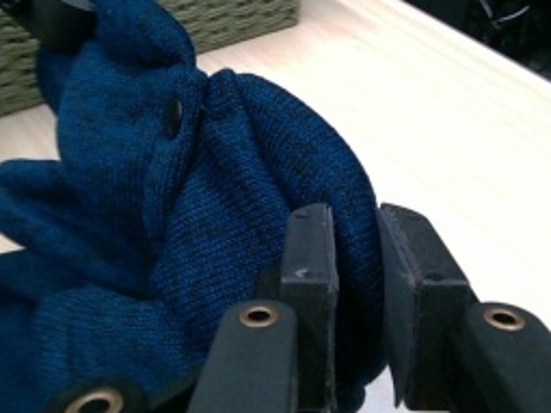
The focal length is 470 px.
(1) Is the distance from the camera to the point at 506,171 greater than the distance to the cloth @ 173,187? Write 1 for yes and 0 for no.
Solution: 1
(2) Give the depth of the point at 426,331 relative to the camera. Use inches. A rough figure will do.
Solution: 3 inches.
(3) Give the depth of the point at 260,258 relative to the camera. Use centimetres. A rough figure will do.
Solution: Maybe 10 centimetres.
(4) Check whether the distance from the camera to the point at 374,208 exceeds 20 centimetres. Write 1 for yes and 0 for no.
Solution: 0
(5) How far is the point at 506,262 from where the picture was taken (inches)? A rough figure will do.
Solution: Roughly 11 inches.
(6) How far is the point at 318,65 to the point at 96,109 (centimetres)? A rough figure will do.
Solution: I get 30 centimetres.
